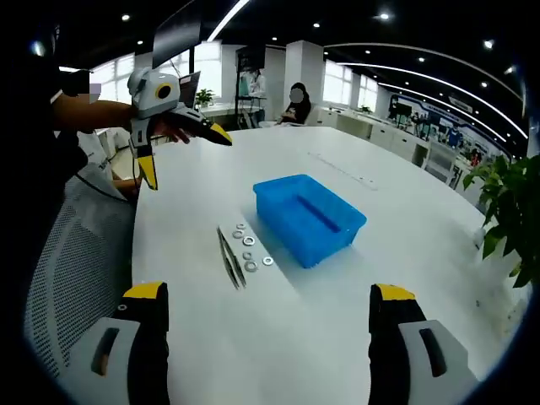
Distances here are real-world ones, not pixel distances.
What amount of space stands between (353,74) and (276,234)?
6.432 m

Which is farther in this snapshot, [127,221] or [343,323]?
[127,221]

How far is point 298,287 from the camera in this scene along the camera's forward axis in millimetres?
214

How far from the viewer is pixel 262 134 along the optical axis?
0.844 metres

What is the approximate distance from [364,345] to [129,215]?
1.532 ft

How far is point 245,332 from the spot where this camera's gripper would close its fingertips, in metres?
0.091

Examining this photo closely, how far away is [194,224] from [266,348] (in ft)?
0.775

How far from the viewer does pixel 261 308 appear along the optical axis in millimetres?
187

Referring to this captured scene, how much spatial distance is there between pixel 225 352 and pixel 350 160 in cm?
67.5

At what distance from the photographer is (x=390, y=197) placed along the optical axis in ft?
1.368

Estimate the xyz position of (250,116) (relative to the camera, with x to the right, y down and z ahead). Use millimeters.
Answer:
(-314, -1299, 2318)

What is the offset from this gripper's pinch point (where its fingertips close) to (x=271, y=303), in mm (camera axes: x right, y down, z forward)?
(-5, 55, 69)

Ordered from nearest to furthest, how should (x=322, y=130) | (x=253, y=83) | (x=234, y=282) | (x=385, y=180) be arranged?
1. (x=234, y=282)
2. (x=385, y=180)
3. (x=322, y=130)
4. (x=253, y=83)

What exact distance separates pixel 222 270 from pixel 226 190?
214 millimetres

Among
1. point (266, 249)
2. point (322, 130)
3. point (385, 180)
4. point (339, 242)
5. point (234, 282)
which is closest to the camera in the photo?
point (234, 282)

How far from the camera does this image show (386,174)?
0.551 meters

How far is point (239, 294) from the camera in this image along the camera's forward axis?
20.0 cm

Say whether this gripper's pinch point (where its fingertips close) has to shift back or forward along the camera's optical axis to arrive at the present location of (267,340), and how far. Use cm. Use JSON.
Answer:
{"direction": "forward", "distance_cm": 2.9}

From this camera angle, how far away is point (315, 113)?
3.900 metres

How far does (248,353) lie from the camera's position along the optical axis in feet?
0.459

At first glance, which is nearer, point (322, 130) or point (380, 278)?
point (380, 278)

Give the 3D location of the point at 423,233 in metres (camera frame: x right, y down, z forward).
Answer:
(0.351, 0.062, 0.302)

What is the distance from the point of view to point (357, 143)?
2.908ft

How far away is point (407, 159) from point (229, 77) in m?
3.923

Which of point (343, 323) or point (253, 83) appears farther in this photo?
point (253, 83)

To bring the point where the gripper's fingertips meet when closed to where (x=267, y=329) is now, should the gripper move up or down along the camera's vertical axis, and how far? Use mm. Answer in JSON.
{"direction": "down", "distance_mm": 76}

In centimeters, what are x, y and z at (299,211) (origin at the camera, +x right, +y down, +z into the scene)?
(5.2, 0.9, 34.2)
